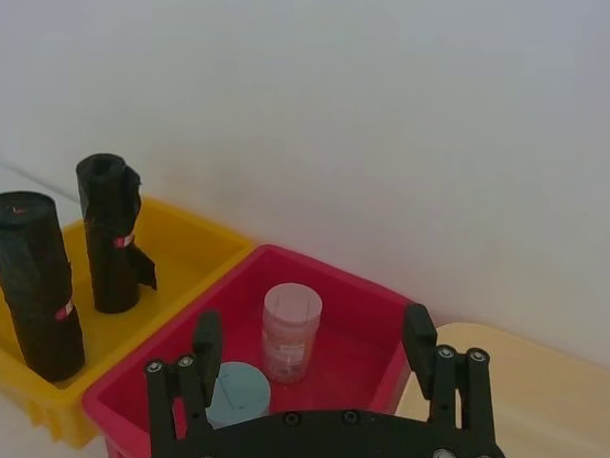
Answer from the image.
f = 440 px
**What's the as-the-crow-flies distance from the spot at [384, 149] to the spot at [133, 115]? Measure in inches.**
11.8 inches

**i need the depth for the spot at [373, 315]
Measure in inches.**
16.7 inches

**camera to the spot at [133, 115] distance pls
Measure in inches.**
19.5 inches

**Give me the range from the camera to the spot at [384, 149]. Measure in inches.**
14.8 inches

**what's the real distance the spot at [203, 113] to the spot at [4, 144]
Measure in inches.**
15.8 inches

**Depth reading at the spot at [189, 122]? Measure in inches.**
18.2 inches

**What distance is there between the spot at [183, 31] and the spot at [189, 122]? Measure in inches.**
3.6 inches

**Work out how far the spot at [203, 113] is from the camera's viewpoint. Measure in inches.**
17.7 inches

